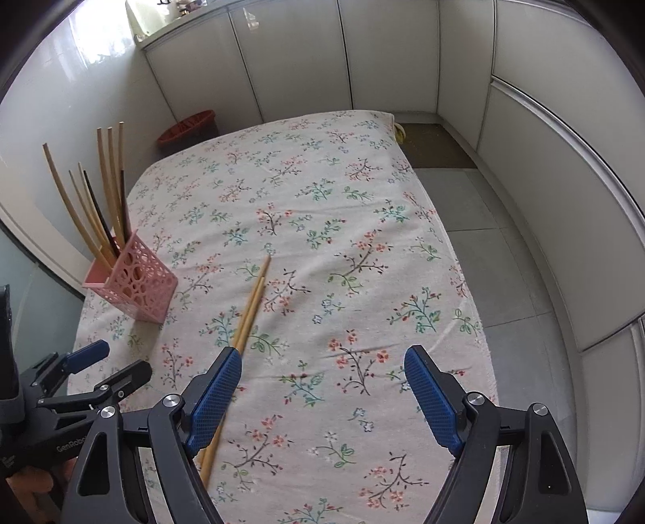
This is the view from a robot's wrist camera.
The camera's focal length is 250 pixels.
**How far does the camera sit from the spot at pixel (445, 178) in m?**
Approximately 0.747 m.

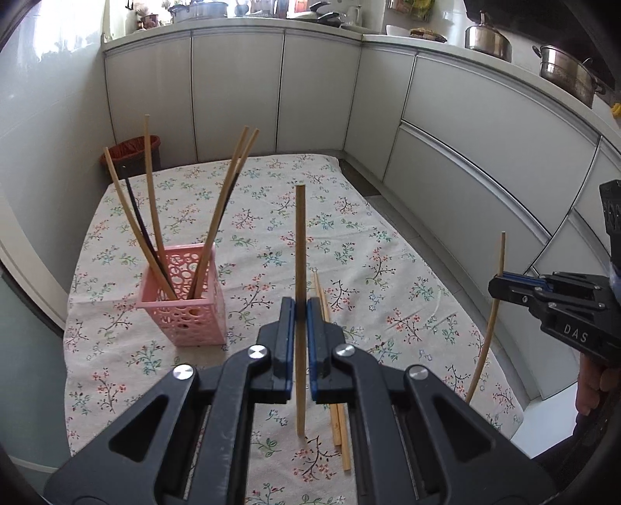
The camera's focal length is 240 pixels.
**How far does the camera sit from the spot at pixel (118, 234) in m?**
Approximately 0.353 m.

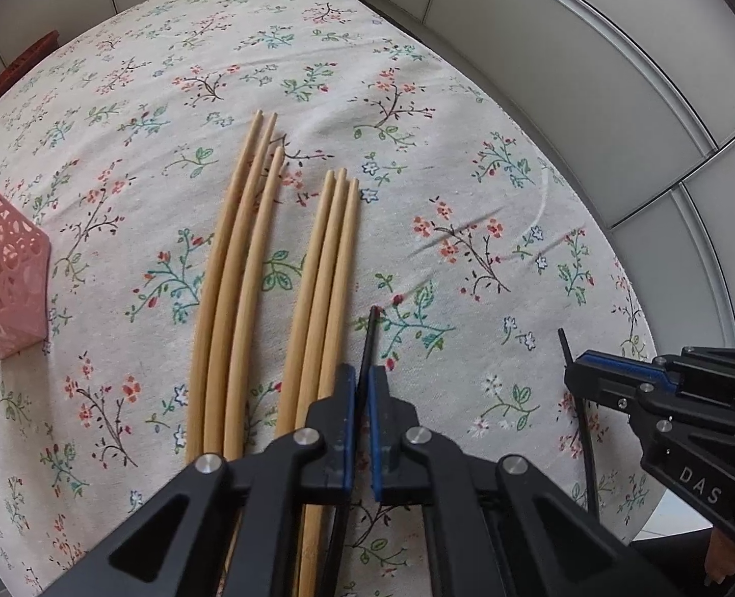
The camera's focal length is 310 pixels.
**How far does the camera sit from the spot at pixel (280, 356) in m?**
Approximately 0.124 m.

